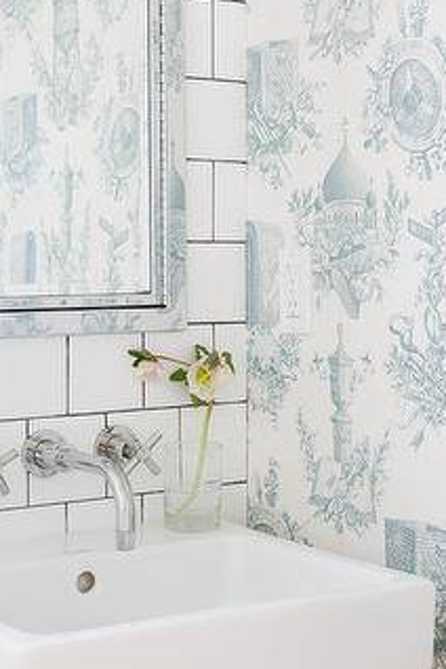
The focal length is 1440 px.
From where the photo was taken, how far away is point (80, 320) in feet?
7.24

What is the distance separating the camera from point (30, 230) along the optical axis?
2.16 m

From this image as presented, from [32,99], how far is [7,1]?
0.49 feet

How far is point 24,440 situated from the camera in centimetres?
217

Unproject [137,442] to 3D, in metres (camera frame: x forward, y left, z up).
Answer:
(2.21, 0.13, -0.16)

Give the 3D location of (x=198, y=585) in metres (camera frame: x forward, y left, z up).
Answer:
(2.18, 0.04, -0.38)

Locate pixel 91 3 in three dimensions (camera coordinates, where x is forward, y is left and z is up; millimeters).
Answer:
(2192, 202, 508)

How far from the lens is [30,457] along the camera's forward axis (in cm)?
214

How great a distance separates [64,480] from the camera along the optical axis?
221cm

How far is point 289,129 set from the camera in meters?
2.27

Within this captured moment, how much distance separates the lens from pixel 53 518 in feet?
7.24

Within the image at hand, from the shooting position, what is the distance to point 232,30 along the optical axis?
234 centimetres

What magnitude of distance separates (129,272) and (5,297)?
0.69 ft

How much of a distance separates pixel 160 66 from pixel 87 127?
0.16m

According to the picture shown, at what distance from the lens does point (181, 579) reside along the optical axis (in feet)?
7.12

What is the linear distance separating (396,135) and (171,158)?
40 cm

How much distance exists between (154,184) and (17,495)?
52cm

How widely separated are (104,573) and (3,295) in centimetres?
43
